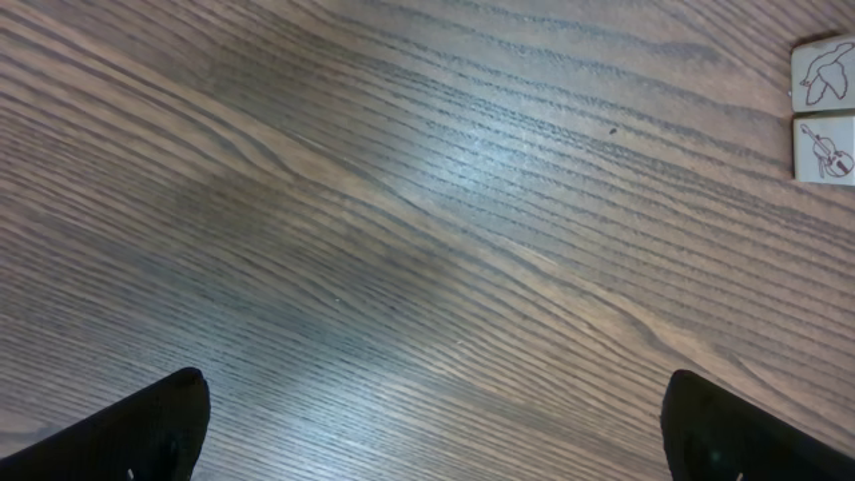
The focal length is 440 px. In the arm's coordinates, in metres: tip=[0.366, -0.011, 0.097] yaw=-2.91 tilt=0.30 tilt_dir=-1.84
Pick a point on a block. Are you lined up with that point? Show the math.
Block: at (823, 59)
Spot straight below the gripper: (392, 271)
Error right in the image ≈ 0.186 m
Error up in the image ≈ 0.094 m
Image right, in the arm's axes = (cos(yaw), sin(yaw)) = (cos(-2.91), sin(-2.91)) = (-0.973, -0.230)
Image up, in the arm's axes = (-sin(yaw), cos(yaw)) = (0.230, -0.973)
Move = error right × image right + error up × image up = 0.186 × (-0.973, -0.230) + 0.094 × (0.230, -0.973) = (-0.159, -0.134) m
New position = tip + move = (0.366, -0.011) + (-0.159, -0.134) = (0.207, -0.145) m
Length of the move = √((-0.159)² + (-0.134)²) = 0.208 m
Lined up (within 0.02 m)? 0.208 ≥ 0.02, so no
